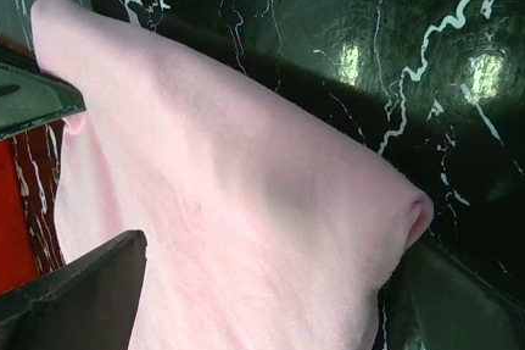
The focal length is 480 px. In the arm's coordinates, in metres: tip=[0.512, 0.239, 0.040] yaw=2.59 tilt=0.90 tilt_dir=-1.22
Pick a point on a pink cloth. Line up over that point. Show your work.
Pink cloth: at (279, 225)
Going straight down, the gripper lands at: (292, 232)
Error right in the picture ≈ -0.006 m
Error up in the picture ≈ 0.001 m
Picture right, in the arm's axes = (cos(yaw), sin(yaw)) = (cos(2.59), sin(2.59)) = (-0.852, 0.524)
Picture up, in the arm's axes = (-sin(yaw), cos(yaw)) = (-0.524, -0.852)
Move = error right × picture right + error up × picture up = -0.006 × (-0.852, 0.524) + 0.001 × (-0.524, -0.852) = (0.005, -0.004) m
New position = tip + move = (0.512, 0.239) + (0.005, -0.004) = (0.517, 0.235) m
Distance to move = √(0.005² + (-0.004)²) = 0.006 m
Already lined up (within 0.02 m)? 0.006 < 0.02, so yes
